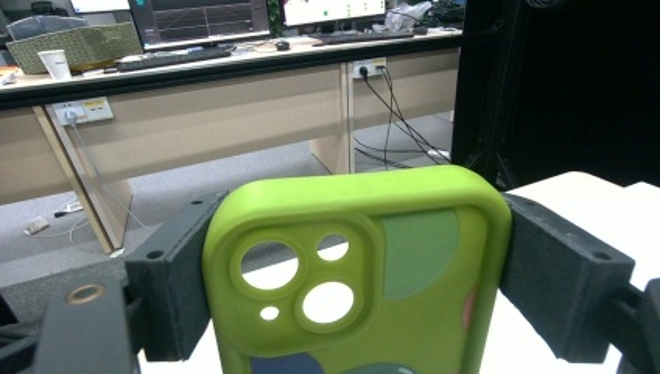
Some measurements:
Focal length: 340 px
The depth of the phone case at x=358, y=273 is 0.3 ft.
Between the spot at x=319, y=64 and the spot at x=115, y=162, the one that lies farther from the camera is the spot at x=115, y=162.
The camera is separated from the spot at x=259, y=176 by 7.0 ft.
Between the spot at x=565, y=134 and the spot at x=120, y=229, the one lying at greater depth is the spot at x=120, y=229.
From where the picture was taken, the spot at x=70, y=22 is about 4.5 ft away.
